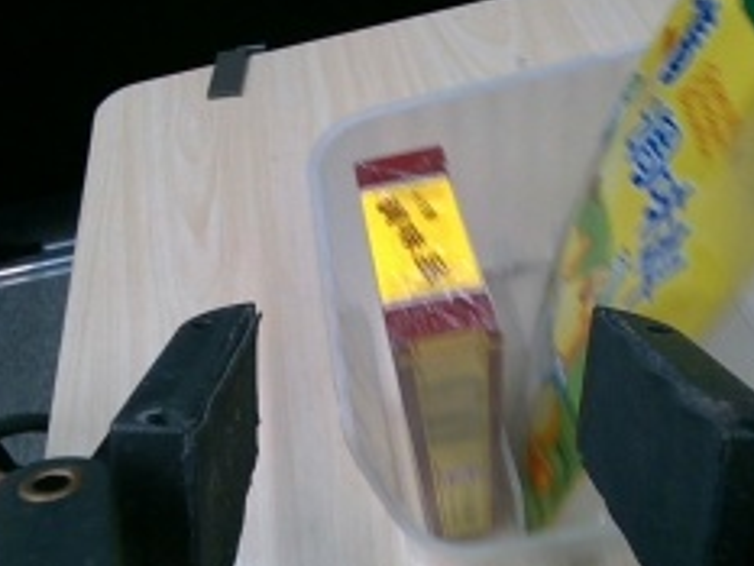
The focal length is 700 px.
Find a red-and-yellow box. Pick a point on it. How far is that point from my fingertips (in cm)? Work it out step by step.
Where the fingertips would meet: at (407, 358), depth ≈ 11.2 cm
Red-and-yellow box: at (438, 354), depth ≈ 15.0 cm
Forward = object depth - fingertip depth = 15.0 - 11.2 = 3.8 cm
Right of the fingertips ≈ 1.0 cm
Down from the fingertips ≈ 0.2 cm
Distance = √(forward² + right² + down²) = √(3.8² + 1.0² + 0.2²) = 3.9 cm
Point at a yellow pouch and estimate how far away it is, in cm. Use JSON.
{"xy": [668, 160], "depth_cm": 16.6}
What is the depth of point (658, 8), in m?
0.399
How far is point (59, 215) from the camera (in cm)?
118.9
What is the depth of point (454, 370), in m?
0.156
